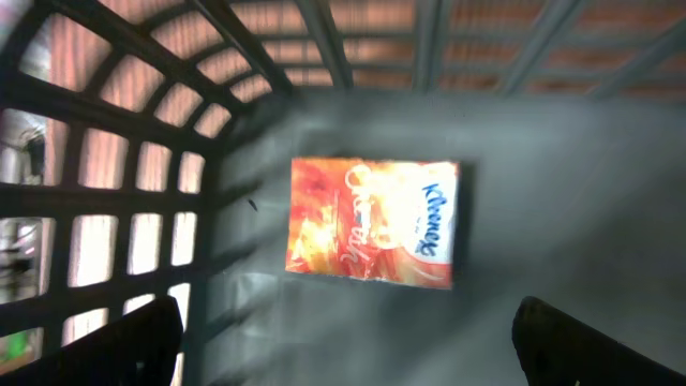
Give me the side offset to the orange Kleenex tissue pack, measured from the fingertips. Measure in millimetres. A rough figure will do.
My estimate is 12 mm to the right.
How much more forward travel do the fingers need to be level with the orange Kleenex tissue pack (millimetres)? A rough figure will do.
59 mm along the approach axis.
